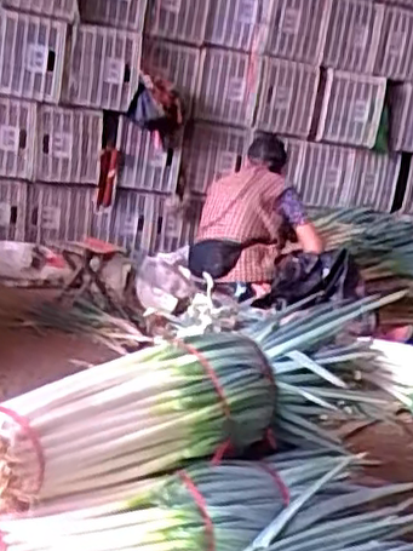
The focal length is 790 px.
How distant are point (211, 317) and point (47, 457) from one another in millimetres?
1434

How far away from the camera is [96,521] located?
1458 mm

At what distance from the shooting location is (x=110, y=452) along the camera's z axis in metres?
1.521

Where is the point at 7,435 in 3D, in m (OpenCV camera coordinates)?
(-0.355, 0.286, 1.397)

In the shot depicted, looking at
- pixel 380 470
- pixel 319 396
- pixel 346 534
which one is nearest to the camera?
pixel 346 534

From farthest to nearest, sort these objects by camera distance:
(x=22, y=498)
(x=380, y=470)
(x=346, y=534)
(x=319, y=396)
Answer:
(x=380, y=470)
(x=319, y=396)
(x=346, y=534)
(x=22, y=498)

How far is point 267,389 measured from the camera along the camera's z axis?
1665 millimetres

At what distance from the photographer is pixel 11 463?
1.370 meters

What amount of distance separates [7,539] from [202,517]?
37.3 cm

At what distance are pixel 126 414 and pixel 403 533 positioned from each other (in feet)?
2.049

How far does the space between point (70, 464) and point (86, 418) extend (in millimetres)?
94

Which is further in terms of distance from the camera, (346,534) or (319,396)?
(319,396)

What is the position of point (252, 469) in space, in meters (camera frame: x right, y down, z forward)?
(0.097, 0.411, 1.644)

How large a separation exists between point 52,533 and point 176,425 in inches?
12.73

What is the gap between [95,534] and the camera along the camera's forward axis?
4.716 ft

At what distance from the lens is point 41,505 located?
1.434 m

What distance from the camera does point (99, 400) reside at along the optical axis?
1.557 m

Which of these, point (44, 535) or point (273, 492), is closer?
point (44, 535)

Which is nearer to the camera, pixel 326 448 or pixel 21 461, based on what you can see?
pixel 21 461

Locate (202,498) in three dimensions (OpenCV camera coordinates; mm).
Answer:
(-7, 442, 1534)

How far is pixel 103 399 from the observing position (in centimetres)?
156.0

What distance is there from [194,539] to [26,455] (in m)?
0.364

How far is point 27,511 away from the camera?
55.42 inches
